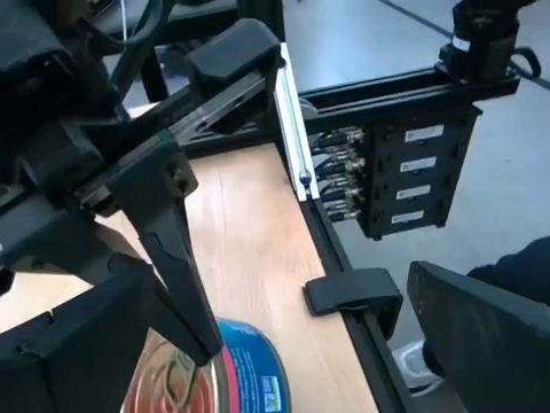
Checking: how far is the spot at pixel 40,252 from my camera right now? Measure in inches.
Around 5.2in
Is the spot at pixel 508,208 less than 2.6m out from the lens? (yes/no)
Yes
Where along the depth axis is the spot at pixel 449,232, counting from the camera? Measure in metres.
Around 1.412m
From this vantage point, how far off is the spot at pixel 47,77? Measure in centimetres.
Around 10.5cm
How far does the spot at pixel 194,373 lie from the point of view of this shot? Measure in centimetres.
Around 18.5cm
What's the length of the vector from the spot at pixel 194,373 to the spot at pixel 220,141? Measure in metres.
Around 0.279m
